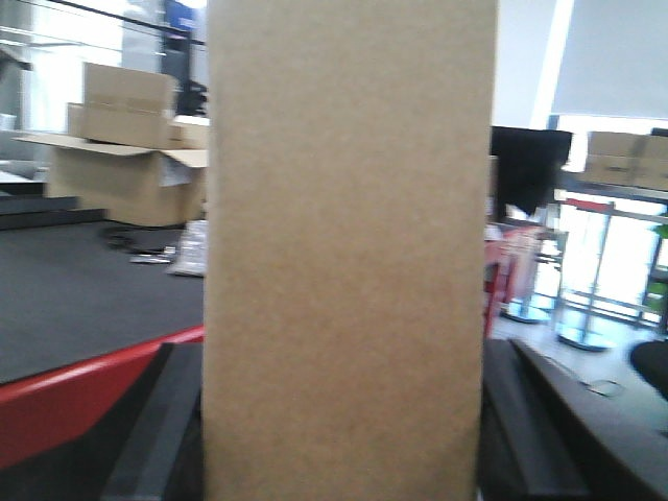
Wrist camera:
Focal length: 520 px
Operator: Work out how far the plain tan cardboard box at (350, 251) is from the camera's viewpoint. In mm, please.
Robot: approximately 90mm
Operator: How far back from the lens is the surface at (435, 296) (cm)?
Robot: approximately 9.0cm
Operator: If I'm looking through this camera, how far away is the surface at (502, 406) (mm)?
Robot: approximately 86mm
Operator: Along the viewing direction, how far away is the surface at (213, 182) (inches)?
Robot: approximately 3.5in
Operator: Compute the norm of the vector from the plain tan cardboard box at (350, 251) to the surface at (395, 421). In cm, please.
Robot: approximately 3.1cm
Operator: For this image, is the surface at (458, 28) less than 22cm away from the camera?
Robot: yes
